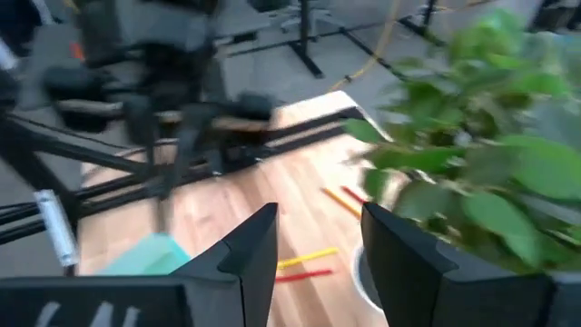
1. Seen from the camera, which is farther off, the spot at <124, 187> or the spot at <307, 44>?
(A) the spot at <124, 187> (B) the spot at <307, 44>
B
2. The spot at <137, 103>: how much farther than the spot at <200, 266>?
(A) 35.2 centimeters (B) 153.5 centimeters (C) 16.8 centimeters (D) 73.5 centimeters
C
3. Say how much deeper the spot at <182, 191> sits than the spot at <423, 193>.
(A) 115.2 centimeters (B) 52.9 centimeters
B
4. From this vantage point, how far off is the spot at <371, 99>?
(A) 247.3 centimeters (B) 361.6 centimeters (C) 528.7 centimeters
A
5. How far would I have to move to get from the spot at <307, 44> to the spot at <200, 266> in a straight line?
(A) 313.9 centimeters (B) 194.1 centimeters (C) 120.0 centimeters (D) 74.2 centimeters
A
6. Judging from the image, how far is the spot at <371, 99> from the spot at <137, 103>?
(A) 242.1 centimeters (B) 138.3 centimeters (C) 79.0 centimeters
A
